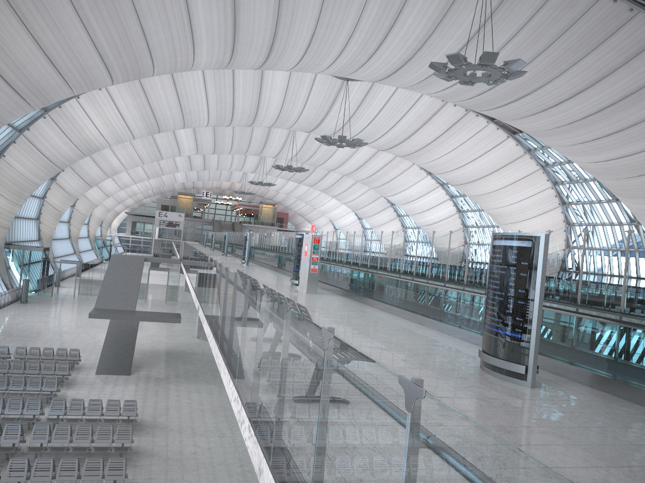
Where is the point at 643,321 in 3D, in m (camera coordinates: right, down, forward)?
(4.66, 1.17, 8.11)

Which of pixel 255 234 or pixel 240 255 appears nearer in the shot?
pixel 240 255

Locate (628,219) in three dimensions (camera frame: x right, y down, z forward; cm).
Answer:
(2458, -174, 4480)

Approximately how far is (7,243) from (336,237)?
121ft

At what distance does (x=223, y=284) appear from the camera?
7562 millimetres

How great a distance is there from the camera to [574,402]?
6250 millimetres

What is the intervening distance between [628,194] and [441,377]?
3742cm

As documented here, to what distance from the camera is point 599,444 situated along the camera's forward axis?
480 cm

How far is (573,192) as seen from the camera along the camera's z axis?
48.4m

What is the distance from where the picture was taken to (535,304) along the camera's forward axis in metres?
6.78

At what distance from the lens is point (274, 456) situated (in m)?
3.50

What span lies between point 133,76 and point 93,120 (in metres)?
13.7

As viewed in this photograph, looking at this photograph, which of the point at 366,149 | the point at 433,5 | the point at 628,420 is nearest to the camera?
the point at 628,420

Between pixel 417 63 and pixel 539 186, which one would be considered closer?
pixel 417 63

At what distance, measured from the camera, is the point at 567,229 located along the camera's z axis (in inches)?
2038

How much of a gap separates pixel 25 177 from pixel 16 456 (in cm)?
3219

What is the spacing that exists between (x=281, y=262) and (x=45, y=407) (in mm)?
12590

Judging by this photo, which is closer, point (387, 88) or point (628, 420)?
point (628, 420)

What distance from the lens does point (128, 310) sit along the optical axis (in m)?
24.2

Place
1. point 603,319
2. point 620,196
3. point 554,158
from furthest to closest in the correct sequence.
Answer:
point 554,158 → point 620,196 → point 603,319

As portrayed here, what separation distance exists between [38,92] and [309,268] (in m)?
17.9

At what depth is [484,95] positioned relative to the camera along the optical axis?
3368cm

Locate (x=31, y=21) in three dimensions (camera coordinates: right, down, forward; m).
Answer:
(-11.76, -8.93, 22.59)
